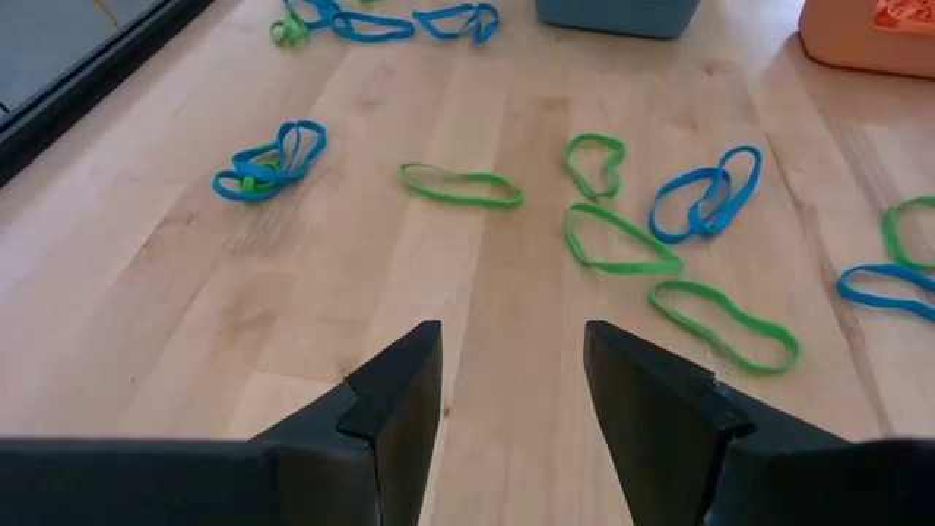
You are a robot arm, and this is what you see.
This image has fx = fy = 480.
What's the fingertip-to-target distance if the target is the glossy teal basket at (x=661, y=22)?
0.403m
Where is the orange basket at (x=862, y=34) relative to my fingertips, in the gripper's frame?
right by 0.293m, up by 0.102m, forward by 0.309m
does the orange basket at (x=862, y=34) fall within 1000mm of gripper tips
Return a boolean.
true
